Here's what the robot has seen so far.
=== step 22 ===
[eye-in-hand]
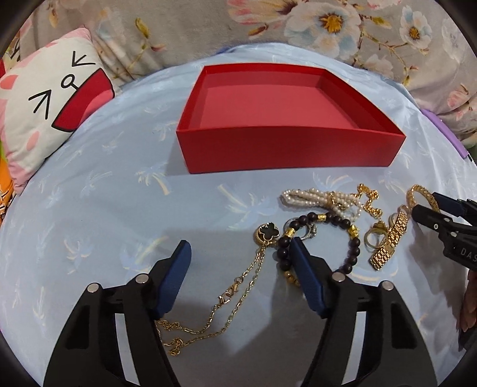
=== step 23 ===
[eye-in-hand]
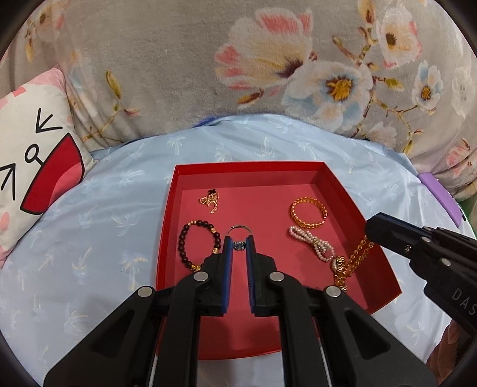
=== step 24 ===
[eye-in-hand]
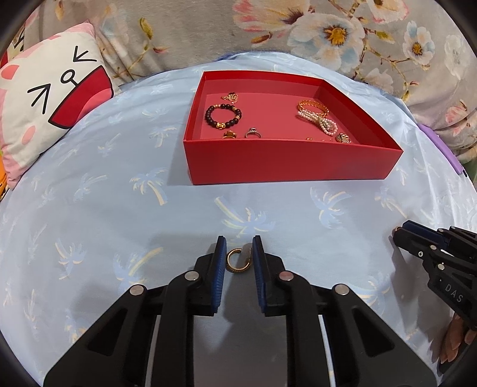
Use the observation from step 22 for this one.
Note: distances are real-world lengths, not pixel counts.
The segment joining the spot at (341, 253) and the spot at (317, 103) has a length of 9.9 in.
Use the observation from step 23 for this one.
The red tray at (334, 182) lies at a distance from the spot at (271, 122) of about 7.2 in.
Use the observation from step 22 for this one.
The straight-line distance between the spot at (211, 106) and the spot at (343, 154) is 7.8 in.
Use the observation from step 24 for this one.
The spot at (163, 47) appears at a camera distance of 12.8 in.
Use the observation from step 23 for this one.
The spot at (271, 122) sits 14.1 in from the camera.
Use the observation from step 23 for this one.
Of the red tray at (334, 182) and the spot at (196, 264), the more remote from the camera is the red tray at (334, 182).
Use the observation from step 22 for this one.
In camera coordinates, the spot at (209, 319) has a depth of 3.6 in.
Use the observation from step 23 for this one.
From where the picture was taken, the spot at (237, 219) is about 9.8 in away.
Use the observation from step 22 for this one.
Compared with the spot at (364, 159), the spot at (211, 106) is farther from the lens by 3.7 in.
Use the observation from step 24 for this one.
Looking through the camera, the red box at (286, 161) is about 5.9 in away.
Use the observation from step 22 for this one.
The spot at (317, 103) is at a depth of 10.3 in.
